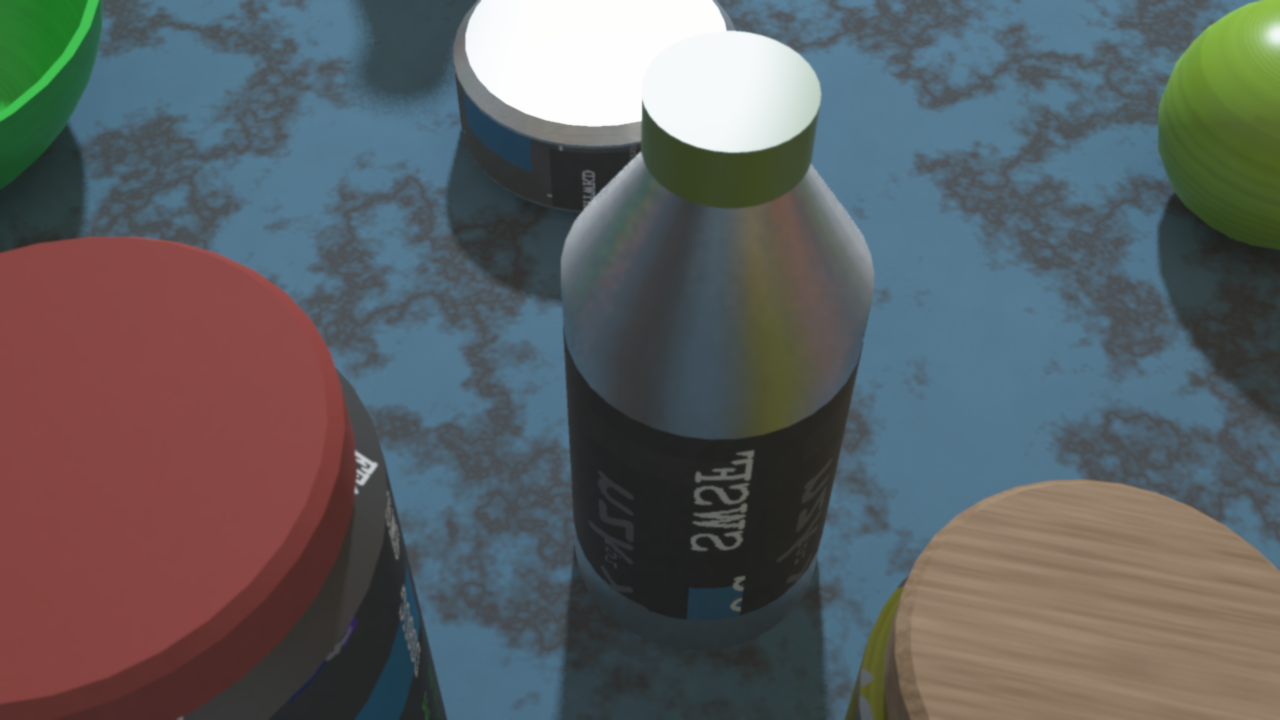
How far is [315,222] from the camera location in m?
0.42

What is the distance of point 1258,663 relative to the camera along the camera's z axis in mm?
203

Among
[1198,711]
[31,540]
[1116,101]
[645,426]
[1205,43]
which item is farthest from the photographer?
[1116,101]

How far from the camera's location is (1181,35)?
0.47 m

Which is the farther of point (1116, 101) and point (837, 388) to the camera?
point (1116, 101)

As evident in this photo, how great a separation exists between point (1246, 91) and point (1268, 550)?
0.12m

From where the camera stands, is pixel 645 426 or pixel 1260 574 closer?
pixel 1260 574

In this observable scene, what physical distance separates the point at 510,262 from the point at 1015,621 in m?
0.23

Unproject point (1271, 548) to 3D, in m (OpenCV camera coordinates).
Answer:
(0.157, 0.047, 0.351)

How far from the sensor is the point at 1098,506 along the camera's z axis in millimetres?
219

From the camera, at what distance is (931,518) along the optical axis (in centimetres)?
35.5

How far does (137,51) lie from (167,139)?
45 mm

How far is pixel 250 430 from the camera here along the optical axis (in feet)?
0.61

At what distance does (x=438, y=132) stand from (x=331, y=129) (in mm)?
34

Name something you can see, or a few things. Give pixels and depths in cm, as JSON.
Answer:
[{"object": "bottle", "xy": [711, 349], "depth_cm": 24.9}]

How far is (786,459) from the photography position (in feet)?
0.90

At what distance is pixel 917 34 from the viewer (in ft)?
1.55

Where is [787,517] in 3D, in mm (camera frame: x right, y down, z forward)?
(31, 33, 295)
